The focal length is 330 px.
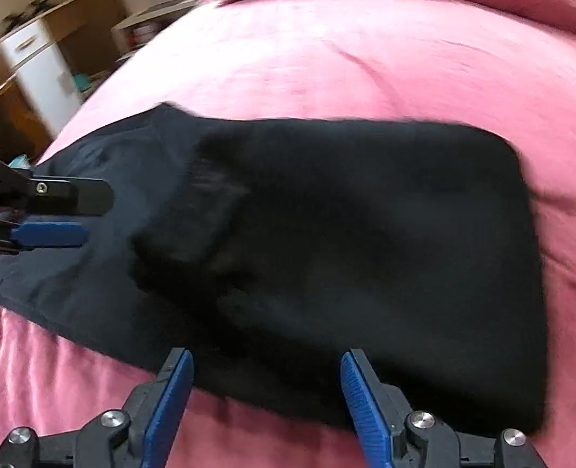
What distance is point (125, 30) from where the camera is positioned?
1421 mm

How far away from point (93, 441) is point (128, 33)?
78.41 inches

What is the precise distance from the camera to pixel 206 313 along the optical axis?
164mm

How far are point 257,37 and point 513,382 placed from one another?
0.593m

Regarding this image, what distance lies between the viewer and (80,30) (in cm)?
154.5

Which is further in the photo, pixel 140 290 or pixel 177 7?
pixel 177 7

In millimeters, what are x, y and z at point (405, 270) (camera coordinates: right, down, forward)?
(57, 17, 154)

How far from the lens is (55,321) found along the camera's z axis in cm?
18.6

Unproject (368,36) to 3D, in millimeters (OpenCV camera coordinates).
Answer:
(132, -320, 455)

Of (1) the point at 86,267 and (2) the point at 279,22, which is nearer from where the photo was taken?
(1) the point at 86,267

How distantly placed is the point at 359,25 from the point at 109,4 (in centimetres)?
183.1

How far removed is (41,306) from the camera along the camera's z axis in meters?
0.196

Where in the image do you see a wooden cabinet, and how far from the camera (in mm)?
(48, 48), 1116 mm

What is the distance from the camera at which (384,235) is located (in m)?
0.164

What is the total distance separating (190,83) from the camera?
1.329 feet

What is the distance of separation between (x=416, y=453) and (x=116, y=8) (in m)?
2.272

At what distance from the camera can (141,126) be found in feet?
1.017

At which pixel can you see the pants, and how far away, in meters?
[349,247], 0.167 meters

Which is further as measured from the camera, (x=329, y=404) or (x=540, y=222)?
(x=540, y=222)
